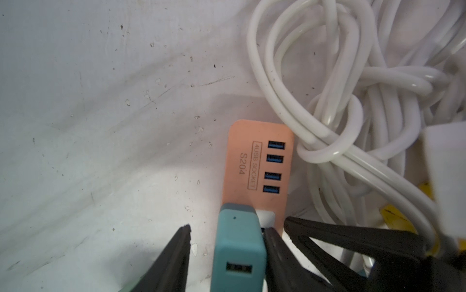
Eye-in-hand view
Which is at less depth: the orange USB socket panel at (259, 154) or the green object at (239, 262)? Looks like the green object.
